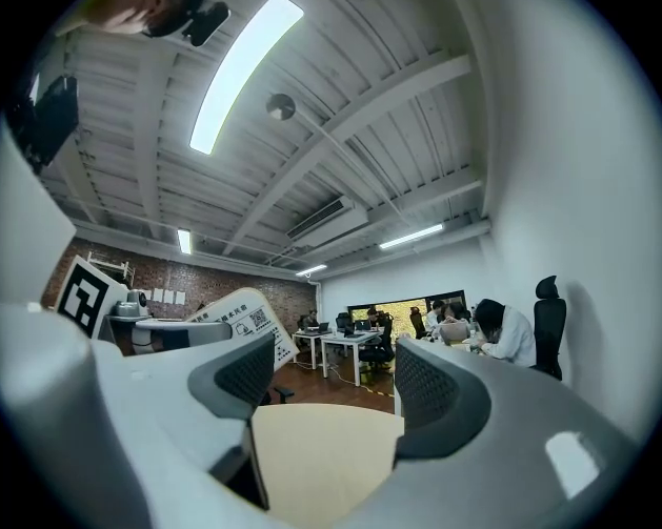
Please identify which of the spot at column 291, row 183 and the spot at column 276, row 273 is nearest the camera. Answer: The spot at column 291, row 183.
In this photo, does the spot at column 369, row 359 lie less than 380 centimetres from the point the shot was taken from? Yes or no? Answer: Yes.
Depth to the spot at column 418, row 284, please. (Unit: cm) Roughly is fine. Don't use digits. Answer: Three hundred sixty-nine centimetres.
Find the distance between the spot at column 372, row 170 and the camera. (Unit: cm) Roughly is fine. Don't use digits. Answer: One hundred ninety-two centimetres.
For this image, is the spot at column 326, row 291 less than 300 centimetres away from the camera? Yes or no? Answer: No.
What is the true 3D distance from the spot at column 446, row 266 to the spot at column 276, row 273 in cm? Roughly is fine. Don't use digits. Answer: Four hundred seventy-seven centimetres.
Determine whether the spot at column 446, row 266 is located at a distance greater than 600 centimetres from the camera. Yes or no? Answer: No.
